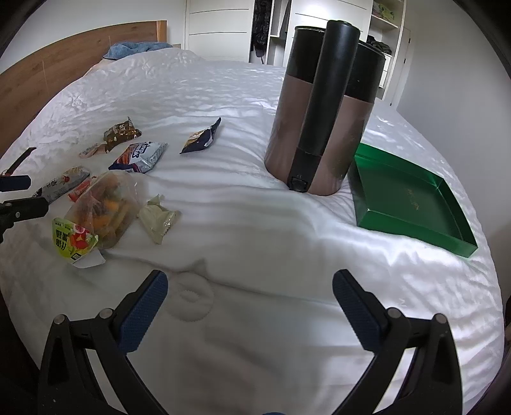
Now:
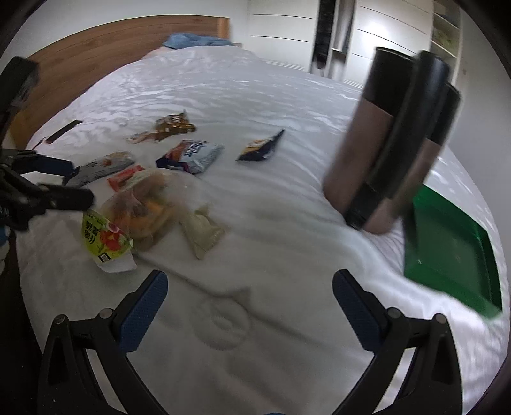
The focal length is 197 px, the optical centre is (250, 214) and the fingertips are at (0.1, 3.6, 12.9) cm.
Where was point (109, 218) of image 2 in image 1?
[74, 222]
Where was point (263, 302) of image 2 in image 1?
[219, 269]
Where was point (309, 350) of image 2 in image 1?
[273, 304]
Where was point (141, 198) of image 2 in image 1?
[98, 198]
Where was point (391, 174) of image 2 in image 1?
[315, 133]
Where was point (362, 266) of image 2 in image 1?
[310, 223]
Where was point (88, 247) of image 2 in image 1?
[61, 253]
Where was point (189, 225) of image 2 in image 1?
[144, 216]
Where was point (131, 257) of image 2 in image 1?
[99, 253]
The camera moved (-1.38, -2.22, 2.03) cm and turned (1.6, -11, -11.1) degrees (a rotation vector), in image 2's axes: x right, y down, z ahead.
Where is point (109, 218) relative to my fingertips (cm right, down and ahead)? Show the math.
Match in image 1: (74, 222)
Lens distortion: too large to triangulate
Depth ≈ 14.7 cm
Right of the camera ≈ -12.9 cm
Down from the camera ≈ 0.4 cm
Offset = (right, down, depth) − fingertips = (-12.9, 0.4, 14.7) − (0.1, 3.6, 12.9) = (-13.0, -3.2, 1.8) cm
If I closed now, would that point be between the fingertips? no
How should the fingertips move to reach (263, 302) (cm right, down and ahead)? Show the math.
Match in image 1: (219, 269)
Lens distortion: too large to triangulate
Depth ≈ 15.5 cm
Right of the camera ≈ 1.1 cm
Down from the camera ≈ 7.4 cm
Offset = (right, down, depth) − fingertips = (1.1, 7.4, 15.5) − (0.1, 3.6, 12.9) = (1.0, 3.8, 2.6) cm
If I closed now, would that point be between the fingertips? no
